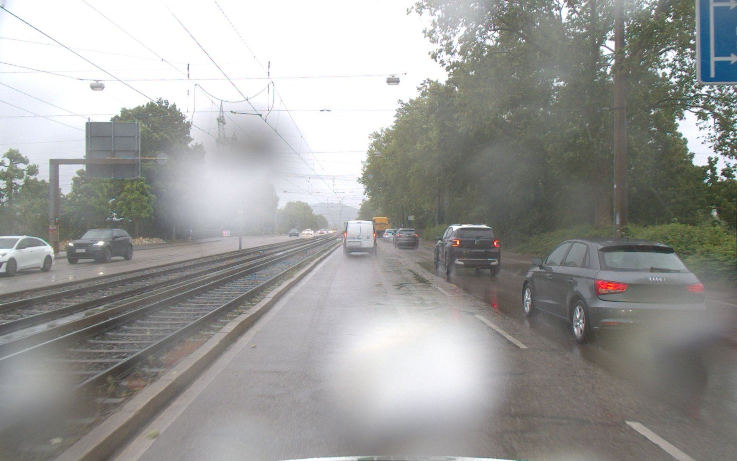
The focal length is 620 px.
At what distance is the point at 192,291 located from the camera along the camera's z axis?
15.5 metres

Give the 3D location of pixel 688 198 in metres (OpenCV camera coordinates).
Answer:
(13.42, -1.16, 26.50)

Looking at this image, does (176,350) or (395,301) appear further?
(395,301)

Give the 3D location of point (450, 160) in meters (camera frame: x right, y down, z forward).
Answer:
(4.88, -4.09, 39.87)

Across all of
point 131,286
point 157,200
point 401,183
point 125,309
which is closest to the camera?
point 125,309

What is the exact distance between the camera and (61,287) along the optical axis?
56.4ft

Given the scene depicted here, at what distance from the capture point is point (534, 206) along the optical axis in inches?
1318

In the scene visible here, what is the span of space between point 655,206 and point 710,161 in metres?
3.14

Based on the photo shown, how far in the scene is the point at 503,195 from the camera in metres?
38.7

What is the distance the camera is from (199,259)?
31337 mm

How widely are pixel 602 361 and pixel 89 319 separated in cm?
850

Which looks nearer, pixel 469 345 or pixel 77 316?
pixel 469 345

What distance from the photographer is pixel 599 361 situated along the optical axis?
7589 millimetres

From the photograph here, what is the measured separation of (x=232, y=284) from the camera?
1860 centimetres

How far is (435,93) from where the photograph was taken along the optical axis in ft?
126

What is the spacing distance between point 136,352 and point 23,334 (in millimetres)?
1997

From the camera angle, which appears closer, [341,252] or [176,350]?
[176,350]

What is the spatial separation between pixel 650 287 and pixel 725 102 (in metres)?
21.7

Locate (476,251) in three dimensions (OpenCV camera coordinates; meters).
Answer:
(3.18, 0.72, 19.42)

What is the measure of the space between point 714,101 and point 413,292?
18.1 meters

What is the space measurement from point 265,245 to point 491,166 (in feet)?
68.2

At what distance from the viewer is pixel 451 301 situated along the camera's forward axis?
12722 millimetres

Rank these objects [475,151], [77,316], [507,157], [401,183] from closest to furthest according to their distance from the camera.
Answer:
[77,316] → [507,157] → [475,151] → [401,183]
